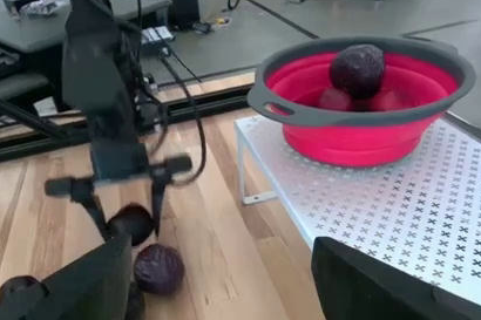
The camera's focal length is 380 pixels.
[request] How much does the wrist need to advance for the fingertips to be even with the dark red fruit at x=158, y=265?
[reply] 28.6 centimetres.
[request] To line the hand up with the plum at x=357, y=67, how far left or right, and how far up or down?
[reply] Right: 17.3 centimetres and up: 3.2 centimetres.
[request] how far sideways is the dark red fruit at x=158, y=265 from the tool tip
[reply] Left: 4.3 centimetres.
